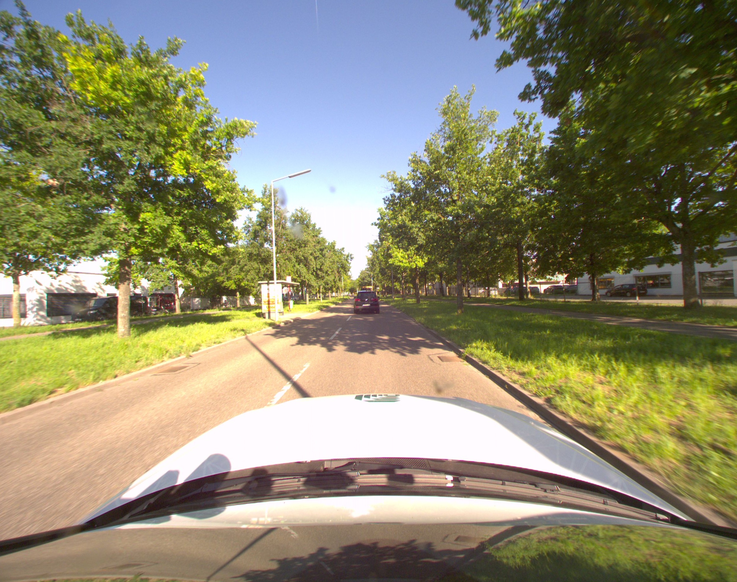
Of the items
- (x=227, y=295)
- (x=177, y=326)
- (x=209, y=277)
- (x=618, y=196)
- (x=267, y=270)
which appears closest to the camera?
(x=618, y=196)

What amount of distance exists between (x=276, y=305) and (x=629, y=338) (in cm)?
1535

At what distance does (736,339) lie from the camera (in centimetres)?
616

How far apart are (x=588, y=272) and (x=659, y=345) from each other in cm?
1719

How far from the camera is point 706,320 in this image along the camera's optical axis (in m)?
8.50

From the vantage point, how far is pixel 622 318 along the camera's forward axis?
34.0ft

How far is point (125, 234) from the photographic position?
856 centimetres

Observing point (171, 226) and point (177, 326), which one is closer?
point (171, 226)

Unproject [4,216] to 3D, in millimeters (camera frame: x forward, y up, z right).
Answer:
(6536, 1692, -8738)

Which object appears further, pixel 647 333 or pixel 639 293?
pixel 639 293

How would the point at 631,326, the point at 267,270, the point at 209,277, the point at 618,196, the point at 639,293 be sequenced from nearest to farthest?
the point at 618,196 → the point at 631,326 → the point at 639,293 → the point at 267,270 → the point at 209,277

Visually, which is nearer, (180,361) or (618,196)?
(618,196)

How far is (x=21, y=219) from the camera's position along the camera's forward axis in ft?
22.4

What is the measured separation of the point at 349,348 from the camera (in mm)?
7676

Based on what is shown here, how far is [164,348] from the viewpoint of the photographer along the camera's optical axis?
7.11 meters

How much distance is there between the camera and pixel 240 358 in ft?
23.5

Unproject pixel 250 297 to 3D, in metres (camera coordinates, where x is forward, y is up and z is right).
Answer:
(48.83, -1.45, -21.76)

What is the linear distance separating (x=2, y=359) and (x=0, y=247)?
2725mm

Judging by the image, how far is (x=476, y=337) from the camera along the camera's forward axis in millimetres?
7818

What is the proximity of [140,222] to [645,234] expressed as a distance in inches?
782

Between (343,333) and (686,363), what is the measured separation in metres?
8.61

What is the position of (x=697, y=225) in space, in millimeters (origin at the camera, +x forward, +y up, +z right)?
(9596, 2190, 11258)

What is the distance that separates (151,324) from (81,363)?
10.6 meters
